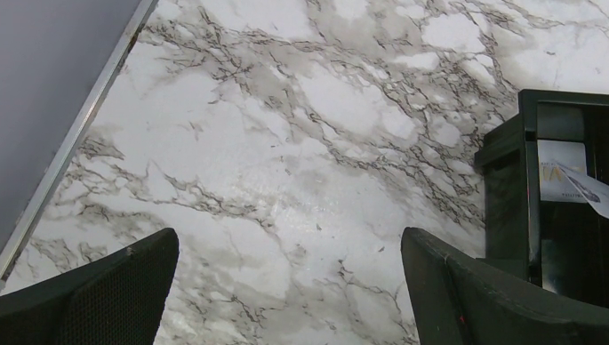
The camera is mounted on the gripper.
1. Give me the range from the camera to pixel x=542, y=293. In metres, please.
0.082 m
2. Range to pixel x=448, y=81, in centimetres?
35.0 cm
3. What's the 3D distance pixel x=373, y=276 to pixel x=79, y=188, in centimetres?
26.0 cm
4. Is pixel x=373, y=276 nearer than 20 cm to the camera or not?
no
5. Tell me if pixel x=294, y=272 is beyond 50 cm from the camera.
no
